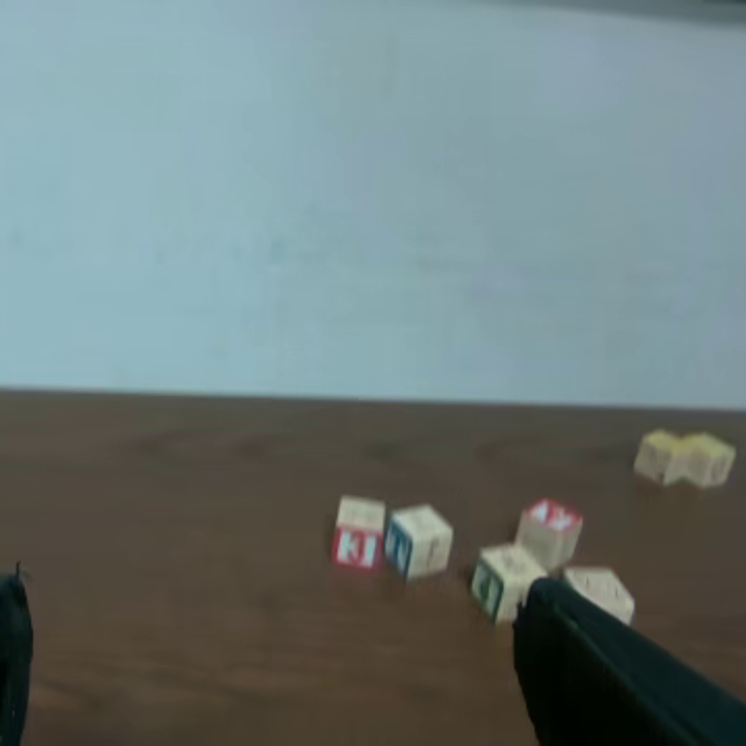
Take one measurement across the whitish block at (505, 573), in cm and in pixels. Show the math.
Real size ≈ 4.3 cm
Endpoints: (483, 608), (523, 547)
Size in pixels = sqrt((523 - 483)^2 + (608 - 547)^2) = 73 px
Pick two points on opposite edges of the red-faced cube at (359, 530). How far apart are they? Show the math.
Real size ≈ 4.3 cm
Endpoints: (353, 567), (365, 499)
Size in pixels = sqrt((365 - 353)^2 + (567 - 499)^2) = 69 px
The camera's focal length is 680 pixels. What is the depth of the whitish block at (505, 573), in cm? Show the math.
Depth = focal length * real size / size in pixels = 680 * 4.3 / 73 = 40.1 cm
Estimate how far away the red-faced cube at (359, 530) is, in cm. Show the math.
Depth = focal length * real size / size in pixels = 680 * 4.3 / 69 = 42.4 cm
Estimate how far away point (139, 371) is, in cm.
62.6
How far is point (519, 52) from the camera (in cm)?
53.8
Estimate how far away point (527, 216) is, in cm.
59.4
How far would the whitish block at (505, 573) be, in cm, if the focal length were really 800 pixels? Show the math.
Depth = focal length * real size / size in pixels = 800 * 4.3 / 73 = 47.1 cm
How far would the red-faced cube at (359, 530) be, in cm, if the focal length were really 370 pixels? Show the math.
Depth = focal length * real size / size in pixels = 370 * 4.3 / 69 = 23.1 cm
